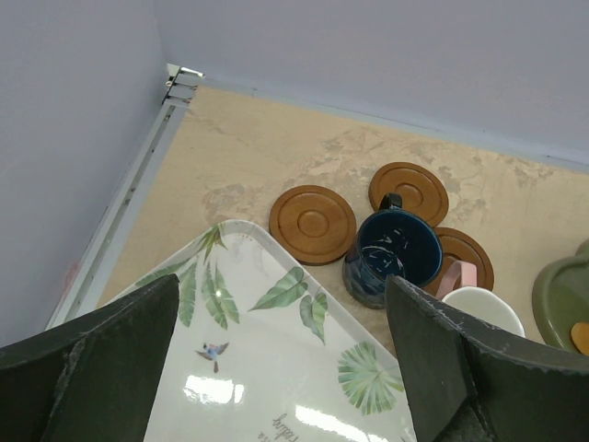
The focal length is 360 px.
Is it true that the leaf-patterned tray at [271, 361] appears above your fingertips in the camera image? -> no
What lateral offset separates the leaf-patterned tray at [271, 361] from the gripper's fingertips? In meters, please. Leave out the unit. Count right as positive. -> -0.021
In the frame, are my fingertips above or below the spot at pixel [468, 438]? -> above
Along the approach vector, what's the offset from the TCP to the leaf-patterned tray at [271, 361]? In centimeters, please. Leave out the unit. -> 5.9
